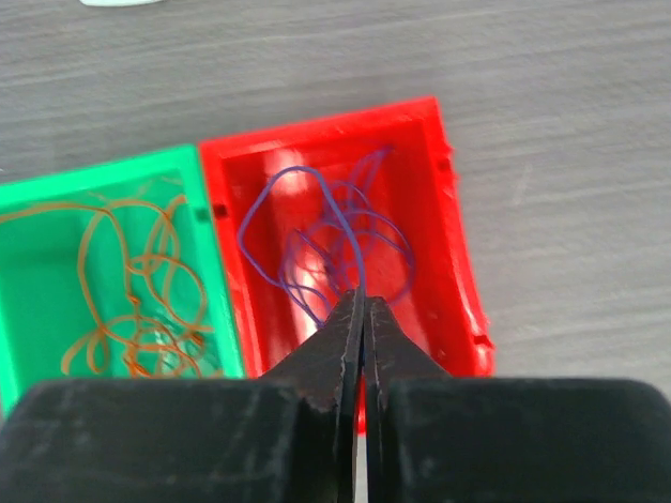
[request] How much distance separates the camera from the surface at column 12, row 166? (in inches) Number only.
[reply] 13
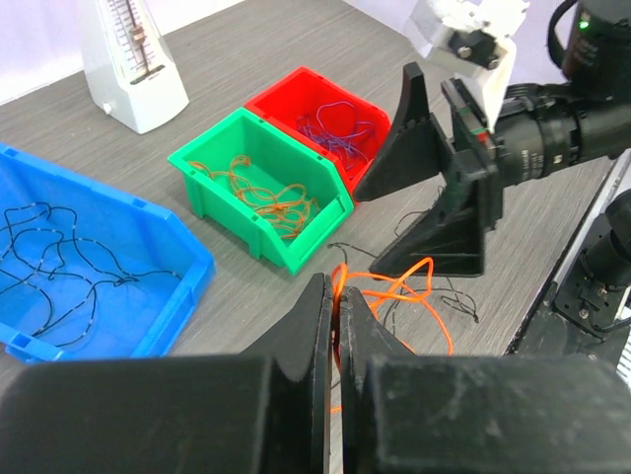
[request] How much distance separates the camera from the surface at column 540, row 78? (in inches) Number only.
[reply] 28
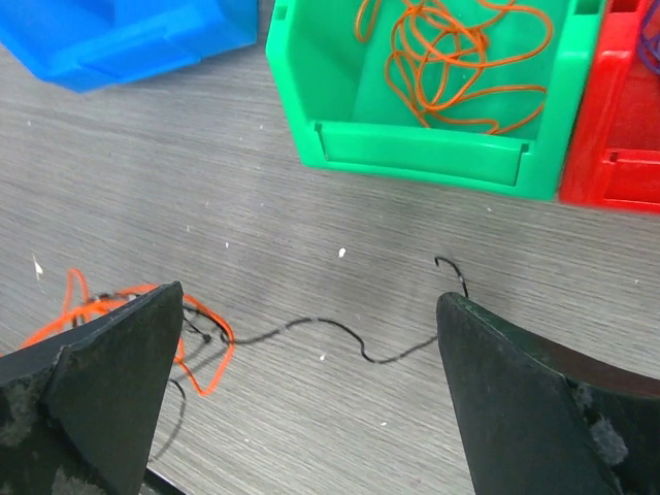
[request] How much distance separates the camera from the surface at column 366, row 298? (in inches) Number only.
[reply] 10
